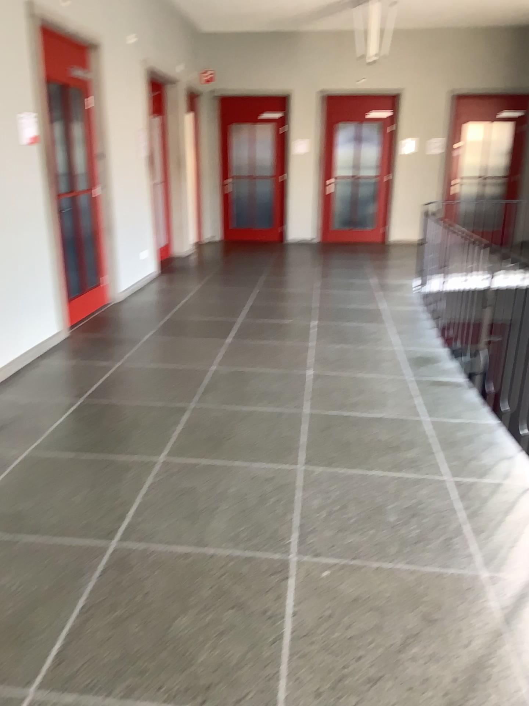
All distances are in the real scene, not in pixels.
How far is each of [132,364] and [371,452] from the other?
198 centimetres

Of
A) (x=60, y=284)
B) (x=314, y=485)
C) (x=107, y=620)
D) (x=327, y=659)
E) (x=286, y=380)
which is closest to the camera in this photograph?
(x=327, y=659)

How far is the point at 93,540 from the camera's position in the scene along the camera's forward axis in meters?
2.29

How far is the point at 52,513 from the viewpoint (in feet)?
8.11

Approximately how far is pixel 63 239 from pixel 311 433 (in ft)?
9.53

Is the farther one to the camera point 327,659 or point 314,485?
point 314,485

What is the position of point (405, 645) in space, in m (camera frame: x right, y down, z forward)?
(0.43, 0.91, 1.82)

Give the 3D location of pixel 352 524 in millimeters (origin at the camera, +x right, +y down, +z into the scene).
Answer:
(359, 714, 2430)

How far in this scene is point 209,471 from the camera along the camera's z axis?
2.82 metres

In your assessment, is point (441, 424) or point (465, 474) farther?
point (441, 424)

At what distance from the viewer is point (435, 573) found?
7.05 feet

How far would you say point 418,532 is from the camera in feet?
7.82

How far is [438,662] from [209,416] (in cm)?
195

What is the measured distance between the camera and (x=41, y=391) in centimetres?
374

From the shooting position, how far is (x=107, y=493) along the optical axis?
8.59 feet

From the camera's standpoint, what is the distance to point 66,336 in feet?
15.7

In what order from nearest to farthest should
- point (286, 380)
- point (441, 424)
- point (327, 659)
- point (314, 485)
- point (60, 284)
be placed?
point (327, 659), point (314, 485), point (441, 424), point (286, 380), point (60, 284)

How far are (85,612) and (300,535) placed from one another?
85 centimetres

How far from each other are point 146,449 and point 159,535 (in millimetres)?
746

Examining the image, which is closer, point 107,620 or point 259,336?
point 107,620

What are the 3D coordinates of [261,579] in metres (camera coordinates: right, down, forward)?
(-0.01, 0.81, 2.10)

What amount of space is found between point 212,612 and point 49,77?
14.3 feet

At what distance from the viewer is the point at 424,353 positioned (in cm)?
461
